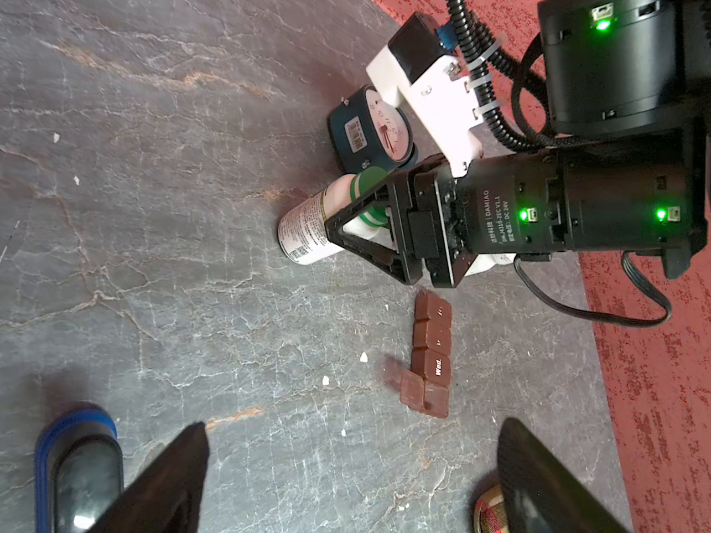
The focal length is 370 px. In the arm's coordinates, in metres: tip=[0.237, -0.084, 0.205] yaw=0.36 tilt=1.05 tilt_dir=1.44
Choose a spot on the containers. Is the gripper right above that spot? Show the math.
Containers: at (432, 353)
Going straight down, the gripper lands at: (149, 420)
Gap right in the image ~ 0.255 m
Gap up in the image ~ 0.051 m
Image right, in the arm's axes = (cos(yaw), sin(yaw)) = (cos(0.36), sin(0.36)) = (0.936, 0.352)
Image up, in the arm's axes = (-sin(yaw), cos(yaw)) = (-0.352, 0.936)
Move = gap right * image right + gap up * image up = 0.255 * (0.936, 0.352) + 0.051 * (-0.352, 0.936) = (0.221, 0.137) m
New position = tip + move = (0.237, -0.084) + (0.221, 0.137) = (0.458, 0.053) m
Distance to move = sqrt(0.221**2 + 0.137**2) = 0.260 m
Lined up (within 0.02 m)? 0.260 >= 0.02, so no
